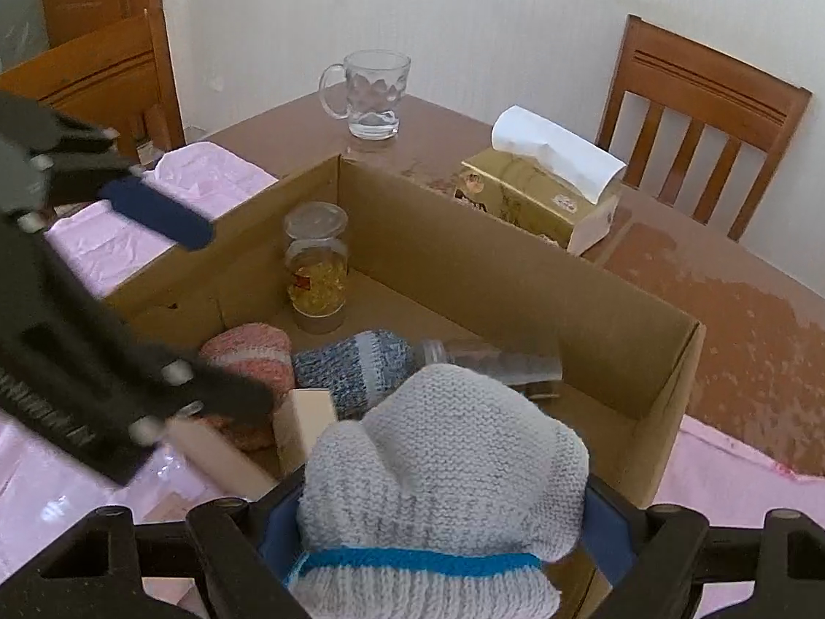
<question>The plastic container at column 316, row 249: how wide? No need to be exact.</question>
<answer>42 millimeters.</answer>
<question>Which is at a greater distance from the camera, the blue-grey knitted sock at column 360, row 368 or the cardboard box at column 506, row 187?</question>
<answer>The cardboard box.</answer>
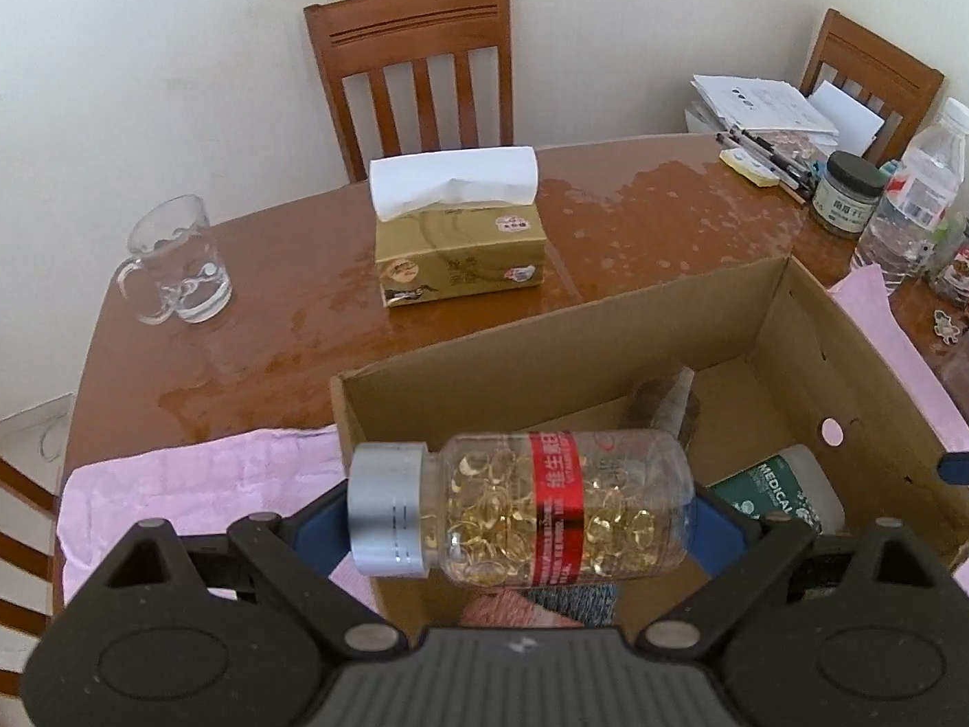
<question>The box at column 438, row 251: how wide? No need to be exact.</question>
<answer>68 millimeters.</answer>
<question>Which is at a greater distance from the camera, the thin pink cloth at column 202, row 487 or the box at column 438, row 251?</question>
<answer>The box.</answer>
